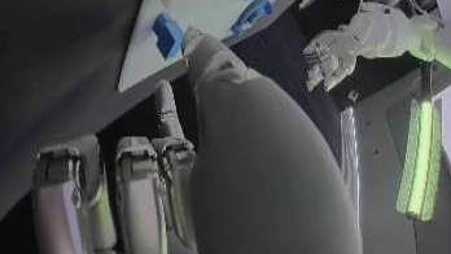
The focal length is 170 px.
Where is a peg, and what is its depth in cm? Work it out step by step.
Location: (165, 31)
Edges: (155, 42), (182, 28)
Apparent span = sqrt((182 - 155)^2 + (42 - 28)^2) = 30 px
Actual span: about 2.3 cm
Distance from the camera = focal length * actual span / apparent span = 170 * 2.3 / 30 = 13.0 cm
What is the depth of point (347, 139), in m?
1.959
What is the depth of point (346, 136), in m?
2.011
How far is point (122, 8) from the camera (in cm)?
9.7
